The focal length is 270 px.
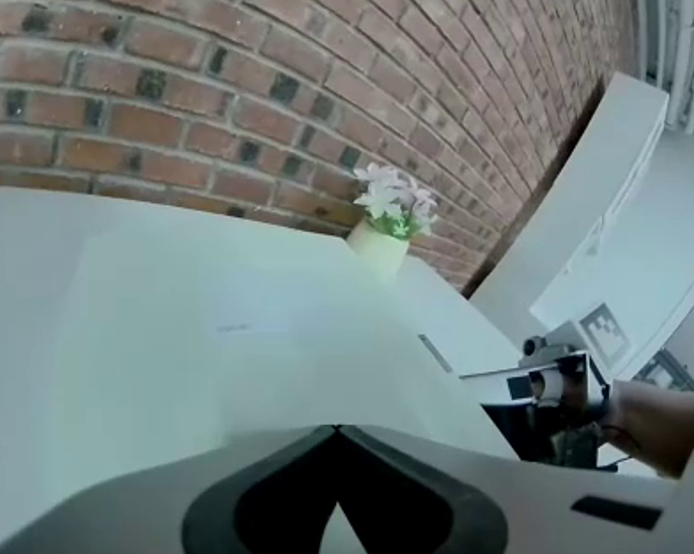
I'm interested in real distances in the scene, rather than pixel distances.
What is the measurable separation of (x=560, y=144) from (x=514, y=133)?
45.9cm

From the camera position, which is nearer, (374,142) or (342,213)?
(374,142)

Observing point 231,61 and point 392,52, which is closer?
point 231,61

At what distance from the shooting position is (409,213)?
1.685ft

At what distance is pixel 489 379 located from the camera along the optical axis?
0.19 metres

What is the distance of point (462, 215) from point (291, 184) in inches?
24.72

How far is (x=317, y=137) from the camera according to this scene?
46.2 centimetres

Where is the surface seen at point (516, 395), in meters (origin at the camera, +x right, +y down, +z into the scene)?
(0.136, 0.093, 0.181)

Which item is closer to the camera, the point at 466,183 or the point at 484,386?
the point at 484,386

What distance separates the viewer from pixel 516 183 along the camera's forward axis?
3.055 ft

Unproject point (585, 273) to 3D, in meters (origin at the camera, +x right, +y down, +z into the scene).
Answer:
(1.703, -0.047, 1.550)

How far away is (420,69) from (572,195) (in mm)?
904

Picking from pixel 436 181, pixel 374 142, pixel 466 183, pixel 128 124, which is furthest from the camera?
pixel 466 183

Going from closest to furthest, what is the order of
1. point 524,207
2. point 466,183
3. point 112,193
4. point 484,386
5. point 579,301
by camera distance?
point 484,386
point 112,193
point 466,183
point 524,207
point 579,301

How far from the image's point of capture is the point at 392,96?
47.8cm

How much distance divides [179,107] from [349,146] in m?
0.31

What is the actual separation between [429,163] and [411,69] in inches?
9.48

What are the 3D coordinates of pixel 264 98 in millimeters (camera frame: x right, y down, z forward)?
(-129, -287, 373)

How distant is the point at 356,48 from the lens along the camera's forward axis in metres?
0.39

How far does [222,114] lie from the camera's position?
35.5 centimetres

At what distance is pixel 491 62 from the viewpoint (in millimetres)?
527

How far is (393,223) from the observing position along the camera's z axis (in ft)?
1.58

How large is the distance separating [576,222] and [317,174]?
1.07 m
